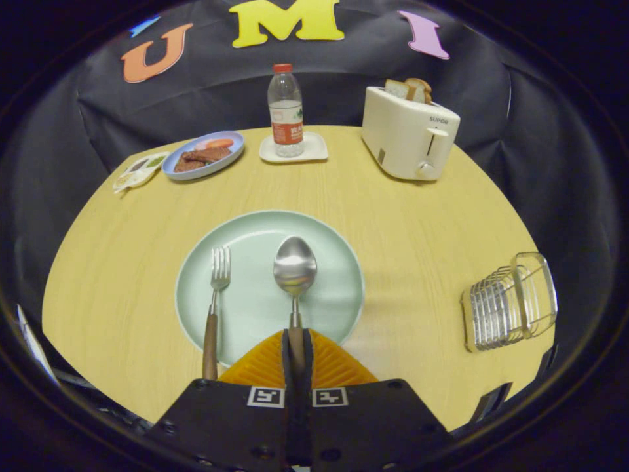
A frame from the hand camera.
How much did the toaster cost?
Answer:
The photo can't tell me that.
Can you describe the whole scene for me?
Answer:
A light wooden table holds a pale green plate with a fork and spoon, a wire rack to the right, and a toaster with bread in it towards the back. Also at the back are a plastic bottle with a red cap on a small white dish and a bluish plate of food. Black fabric hangs behind the table with colourful letters on it, and a black gripper with orange-yellow fingers reaches in from the bottom.
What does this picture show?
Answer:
It shows a gripper reaching over a wooden table set with a plate, cutlery, a toaster, a bottle and some food, in front of a black backdrop.
Find the depth of the pale green plate @ x=328, y=249.
Answer:
I'd say 10.0 inches.
